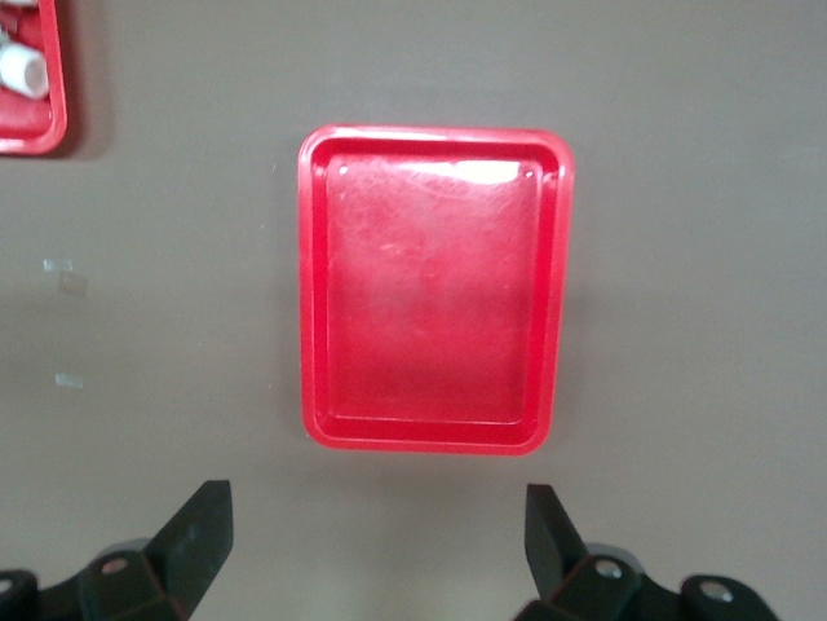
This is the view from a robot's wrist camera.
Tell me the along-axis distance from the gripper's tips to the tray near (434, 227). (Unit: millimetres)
366 mm
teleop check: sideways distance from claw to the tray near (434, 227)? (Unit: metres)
0.03 m right
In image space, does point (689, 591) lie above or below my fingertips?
below
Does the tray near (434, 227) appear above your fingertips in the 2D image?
yes
